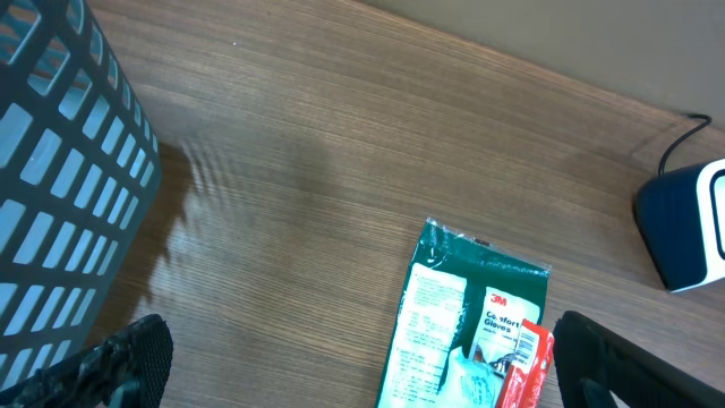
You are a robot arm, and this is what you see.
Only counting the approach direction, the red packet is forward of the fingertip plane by 145 millimeters.
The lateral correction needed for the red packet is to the right.
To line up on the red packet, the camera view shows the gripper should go down.
